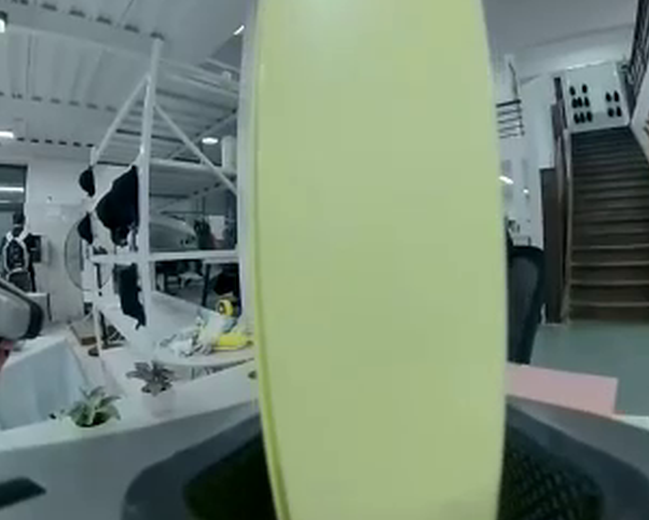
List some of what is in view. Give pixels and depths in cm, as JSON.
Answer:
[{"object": "folder", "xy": [371, 292], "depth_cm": 5.8}]

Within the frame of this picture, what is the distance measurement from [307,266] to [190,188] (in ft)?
7.306

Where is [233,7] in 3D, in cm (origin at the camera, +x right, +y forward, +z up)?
(-73.0, 197.0, 177.3)

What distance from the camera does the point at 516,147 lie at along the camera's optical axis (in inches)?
209.57

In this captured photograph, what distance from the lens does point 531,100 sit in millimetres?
2395

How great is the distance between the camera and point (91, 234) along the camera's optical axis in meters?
2.653

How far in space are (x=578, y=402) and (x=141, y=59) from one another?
344.2 centimetres

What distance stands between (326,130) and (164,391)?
0.668 m

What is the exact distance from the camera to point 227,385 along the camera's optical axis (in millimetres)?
657

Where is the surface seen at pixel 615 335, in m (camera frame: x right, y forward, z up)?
(2.118, 1.815, -0.630)

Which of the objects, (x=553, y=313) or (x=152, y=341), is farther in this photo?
(x=553, y=313)

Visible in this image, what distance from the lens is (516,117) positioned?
5450 mm

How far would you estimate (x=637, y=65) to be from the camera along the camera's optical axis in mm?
2966

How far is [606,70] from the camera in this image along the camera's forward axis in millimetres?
4612

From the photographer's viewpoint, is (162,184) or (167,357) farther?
(162,184)

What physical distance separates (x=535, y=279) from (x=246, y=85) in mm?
1560

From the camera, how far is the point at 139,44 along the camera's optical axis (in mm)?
2336

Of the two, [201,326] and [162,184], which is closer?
[201,326]
